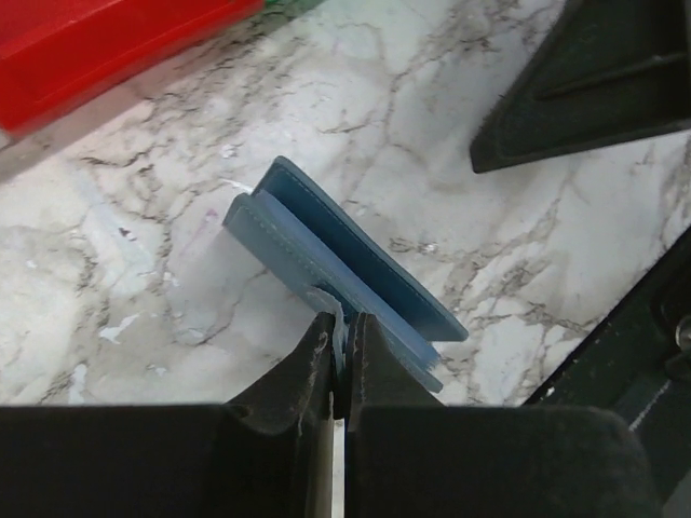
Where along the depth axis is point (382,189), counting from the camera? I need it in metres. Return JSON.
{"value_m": 0.257}
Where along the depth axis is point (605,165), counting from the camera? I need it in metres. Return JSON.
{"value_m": 0.303}
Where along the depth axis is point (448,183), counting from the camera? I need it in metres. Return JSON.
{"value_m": 0.268}
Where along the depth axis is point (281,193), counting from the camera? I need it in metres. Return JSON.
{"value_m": 0.186}
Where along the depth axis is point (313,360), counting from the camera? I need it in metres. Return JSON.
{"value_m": 0.100}
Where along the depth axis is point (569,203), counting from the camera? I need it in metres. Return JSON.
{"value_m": 0.293}
